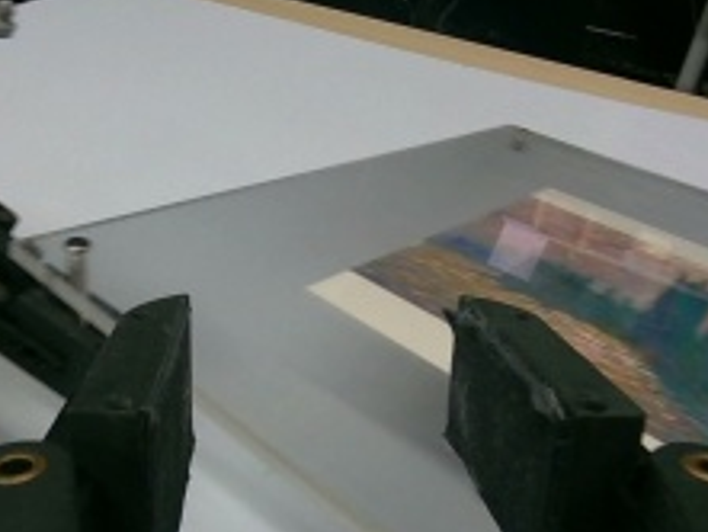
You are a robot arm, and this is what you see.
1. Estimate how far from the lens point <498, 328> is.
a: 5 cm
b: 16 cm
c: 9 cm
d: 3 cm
c
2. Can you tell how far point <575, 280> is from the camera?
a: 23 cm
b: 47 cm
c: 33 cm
c
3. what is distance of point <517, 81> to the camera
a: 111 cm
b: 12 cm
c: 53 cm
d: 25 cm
c
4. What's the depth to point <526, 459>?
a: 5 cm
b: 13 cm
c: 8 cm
c
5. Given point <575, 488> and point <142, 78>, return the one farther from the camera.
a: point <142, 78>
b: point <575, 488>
a
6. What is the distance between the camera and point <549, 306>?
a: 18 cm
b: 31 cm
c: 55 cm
b
